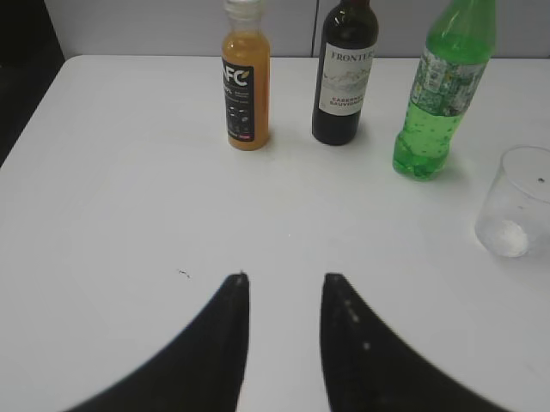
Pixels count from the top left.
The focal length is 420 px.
[request] Has the point at [66, 314] got more than 20 cm of space between it and the camera?
[reply] Yes
[request] Has the point at [107, 312] got more than 20 cm of space between it and the camera?
[reply] Yes
[request] Has the orange juice bottle located at [244, 90] got more than 100 cm of space between it and the camera?
[reply] No
[request] Has the wine bottle located at [345, 81] got more than 30 cm of space between it and the camera?
[reply] Yes
[request] Has the sprite located at [441, 93] got more than 20 cm of space between it and the camera?
[reply] Yes
[request] Has the point at [517, 95] got more than 200 cm of space between it and the camera?
[reply] No
